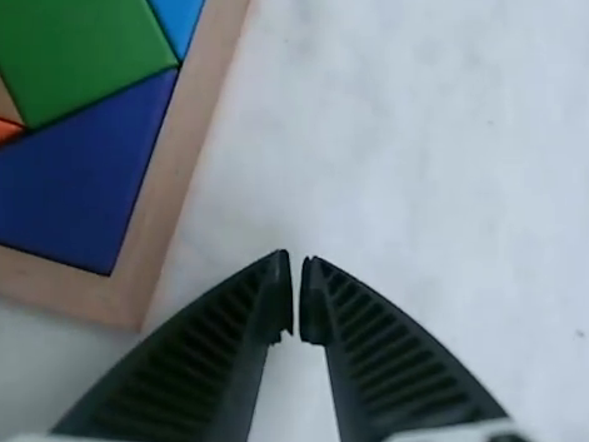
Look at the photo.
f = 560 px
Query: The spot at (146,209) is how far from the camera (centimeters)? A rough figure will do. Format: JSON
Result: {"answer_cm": 12}
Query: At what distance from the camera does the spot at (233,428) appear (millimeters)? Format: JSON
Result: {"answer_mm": 96}
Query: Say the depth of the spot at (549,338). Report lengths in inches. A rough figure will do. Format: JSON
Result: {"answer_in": 5}
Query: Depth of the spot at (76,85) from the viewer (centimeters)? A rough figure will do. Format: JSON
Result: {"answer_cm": 12}
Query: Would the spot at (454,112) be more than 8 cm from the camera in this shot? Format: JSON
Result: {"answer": true}
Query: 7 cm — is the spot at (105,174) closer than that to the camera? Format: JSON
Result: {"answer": false}
